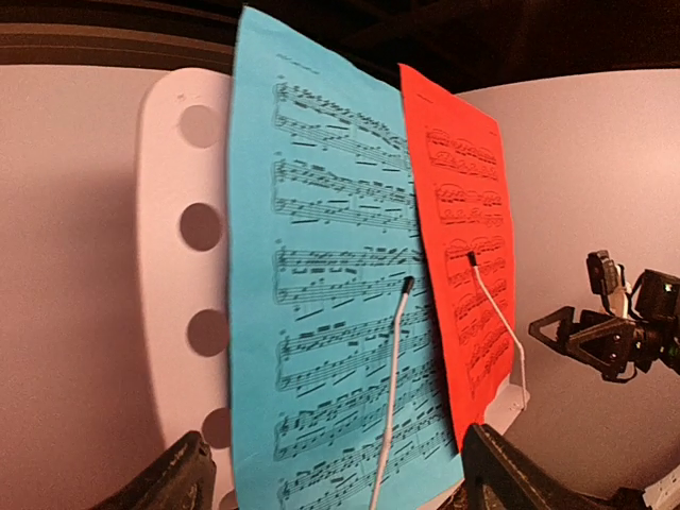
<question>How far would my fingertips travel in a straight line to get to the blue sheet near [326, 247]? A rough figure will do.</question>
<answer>11 centimetres.</answer>
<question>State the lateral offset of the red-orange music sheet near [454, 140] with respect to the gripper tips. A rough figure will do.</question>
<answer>Right 10 centimetres.</answer>
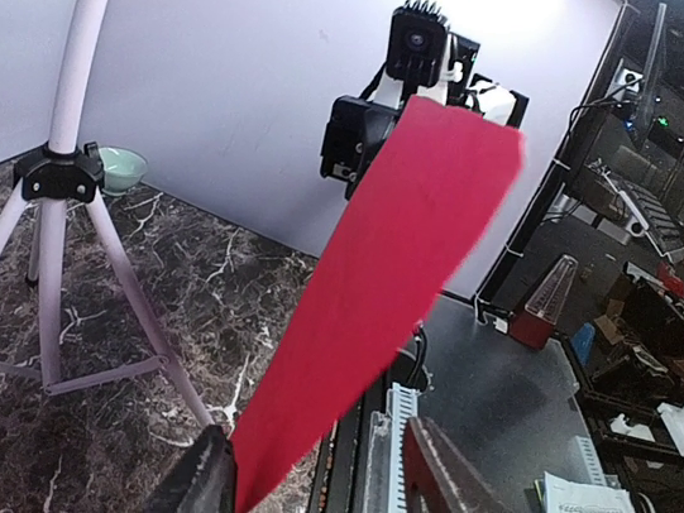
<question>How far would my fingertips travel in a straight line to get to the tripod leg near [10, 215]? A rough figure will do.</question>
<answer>24 centimetres.</answer>
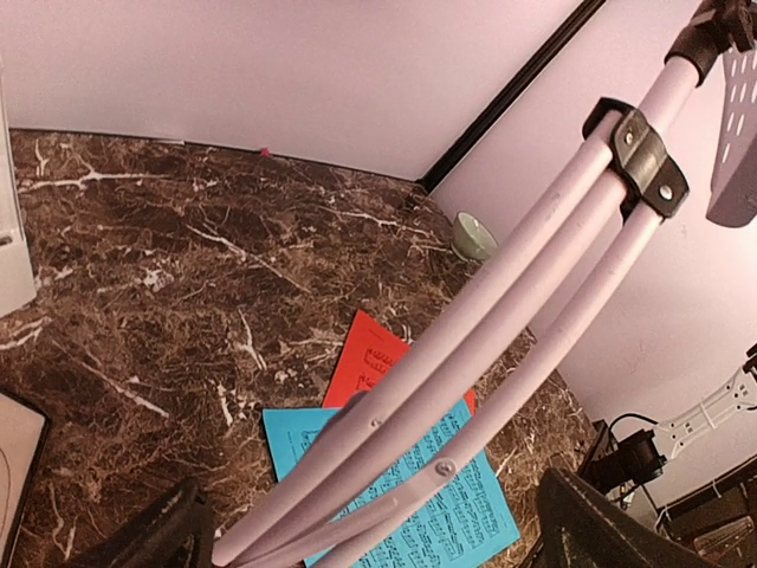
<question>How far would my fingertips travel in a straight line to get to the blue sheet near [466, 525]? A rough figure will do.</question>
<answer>37 centimetres.</answer>
